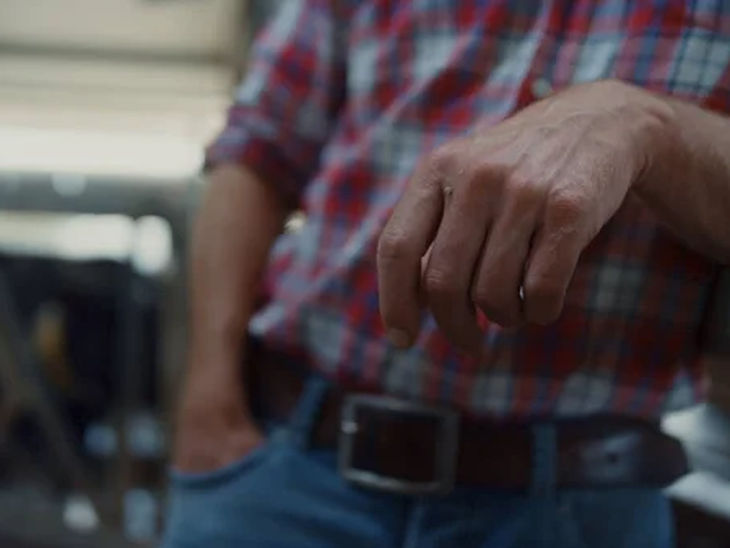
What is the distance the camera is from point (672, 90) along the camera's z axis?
1.79 ft

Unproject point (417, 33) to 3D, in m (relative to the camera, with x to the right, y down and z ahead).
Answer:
(0.04, -0.17, 0.67)

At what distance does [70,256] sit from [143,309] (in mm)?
178

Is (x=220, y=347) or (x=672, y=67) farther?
(x=220, y=347)

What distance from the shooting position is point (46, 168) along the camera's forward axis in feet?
5.08

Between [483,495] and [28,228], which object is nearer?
[483,495]

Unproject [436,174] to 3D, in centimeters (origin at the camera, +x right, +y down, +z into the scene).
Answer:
(3, -4, 41)

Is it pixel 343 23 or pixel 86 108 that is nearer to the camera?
pixel 343 23

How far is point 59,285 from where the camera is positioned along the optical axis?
1.88 m

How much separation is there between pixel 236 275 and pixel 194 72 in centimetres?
143

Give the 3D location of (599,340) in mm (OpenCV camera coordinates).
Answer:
(137, 39, 560)

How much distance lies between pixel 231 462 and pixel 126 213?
3.40 feet

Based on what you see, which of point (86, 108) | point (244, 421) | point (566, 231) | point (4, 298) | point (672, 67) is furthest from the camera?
point (4, 298)

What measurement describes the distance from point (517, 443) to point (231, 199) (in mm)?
364

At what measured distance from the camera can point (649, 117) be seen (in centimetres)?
43

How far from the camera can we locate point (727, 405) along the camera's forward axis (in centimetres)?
46

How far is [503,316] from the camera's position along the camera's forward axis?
0.41 metres

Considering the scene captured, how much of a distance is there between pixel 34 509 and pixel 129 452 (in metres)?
0.23

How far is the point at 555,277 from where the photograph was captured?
379mm

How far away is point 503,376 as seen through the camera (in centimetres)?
59

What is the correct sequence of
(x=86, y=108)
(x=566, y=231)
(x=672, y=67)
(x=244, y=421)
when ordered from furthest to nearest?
(x=86, y=108) → (x=244, y=421) → (x=672, y=67) → (x=566, y=231)

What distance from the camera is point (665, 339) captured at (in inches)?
21.8

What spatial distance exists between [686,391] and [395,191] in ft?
0.78
